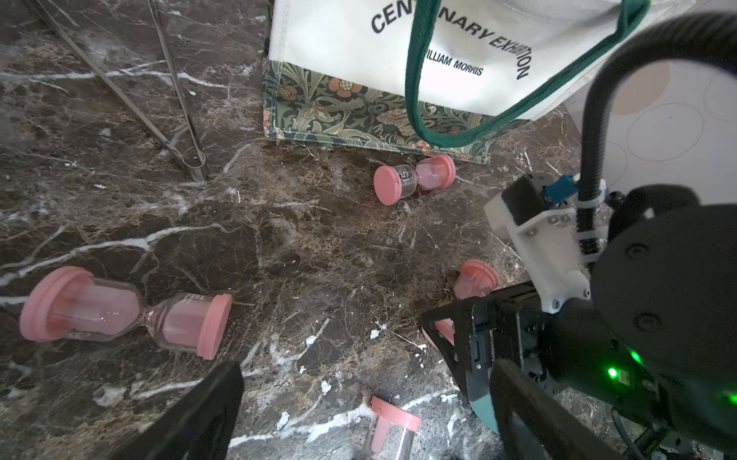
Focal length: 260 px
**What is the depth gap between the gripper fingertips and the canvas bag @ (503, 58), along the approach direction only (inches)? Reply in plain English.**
That'd be 9.0in.

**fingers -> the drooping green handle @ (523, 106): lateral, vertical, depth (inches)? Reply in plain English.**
The fingertips need to go 6.1in to the right, 2.9in up and 8.4in forward.

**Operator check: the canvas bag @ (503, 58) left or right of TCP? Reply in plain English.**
Confirmed: right.

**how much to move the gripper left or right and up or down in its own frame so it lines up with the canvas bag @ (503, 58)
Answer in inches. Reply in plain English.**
To line the gripper up with the canvas bag @ (503, 58) in its own frame, it should move 5.2in to the right and 4.5in up.

